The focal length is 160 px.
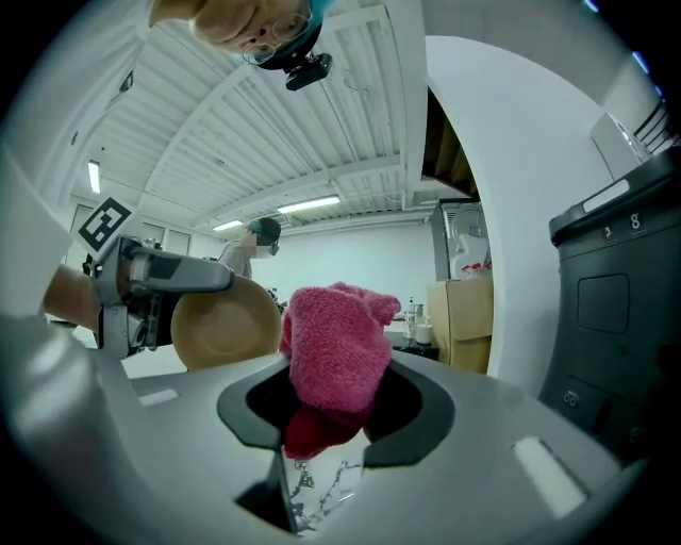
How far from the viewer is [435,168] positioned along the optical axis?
69.22 inches

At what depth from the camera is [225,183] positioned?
239.2 centimetres

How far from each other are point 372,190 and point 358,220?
2.531 feet

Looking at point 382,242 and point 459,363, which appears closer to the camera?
point 459,363

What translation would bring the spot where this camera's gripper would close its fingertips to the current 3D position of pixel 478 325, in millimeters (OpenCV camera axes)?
(605, 177, 436)

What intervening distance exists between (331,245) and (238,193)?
2323 mm

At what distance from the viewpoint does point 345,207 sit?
3401 millimetres

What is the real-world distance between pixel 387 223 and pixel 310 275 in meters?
2.18

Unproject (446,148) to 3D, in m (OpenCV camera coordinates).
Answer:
(1.224, -1.399, 1.358)

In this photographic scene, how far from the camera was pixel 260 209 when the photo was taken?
11.209 feet

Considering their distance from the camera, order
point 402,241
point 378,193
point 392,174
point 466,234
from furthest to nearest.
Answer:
point 402,241 > point 378,193 > point 392,174 > point 466,234

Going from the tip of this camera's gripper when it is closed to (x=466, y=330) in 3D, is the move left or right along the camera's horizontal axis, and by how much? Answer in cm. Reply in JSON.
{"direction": "right", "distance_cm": 55.8}

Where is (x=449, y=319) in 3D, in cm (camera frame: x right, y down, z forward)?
(49.9, 21.8, 62.4)

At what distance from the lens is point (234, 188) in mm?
2596

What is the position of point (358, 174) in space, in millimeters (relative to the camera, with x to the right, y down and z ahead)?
(278, -1395, 2088)

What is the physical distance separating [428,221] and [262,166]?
10.905 ft

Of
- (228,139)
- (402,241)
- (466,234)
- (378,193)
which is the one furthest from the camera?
(402,241)

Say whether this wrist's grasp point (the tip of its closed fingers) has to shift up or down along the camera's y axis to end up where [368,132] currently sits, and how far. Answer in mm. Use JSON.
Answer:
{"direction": "up", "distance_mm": 1699}

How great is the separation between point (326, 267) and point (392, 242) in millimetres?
1612

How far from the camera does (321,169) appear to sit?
2.26 meters

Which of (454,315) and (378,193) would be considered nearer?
(454,315)

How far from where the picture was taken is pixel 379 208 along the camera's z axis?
11.076 ft

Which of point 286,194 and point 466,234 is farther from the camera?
point 286,194

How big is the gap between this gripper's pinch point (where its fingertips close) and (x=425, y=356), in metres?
0.82

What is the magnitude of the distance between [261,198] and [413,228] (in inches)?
123.86

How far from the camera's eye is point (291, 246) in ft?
13.71

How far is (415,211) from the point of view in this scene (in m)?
2.92
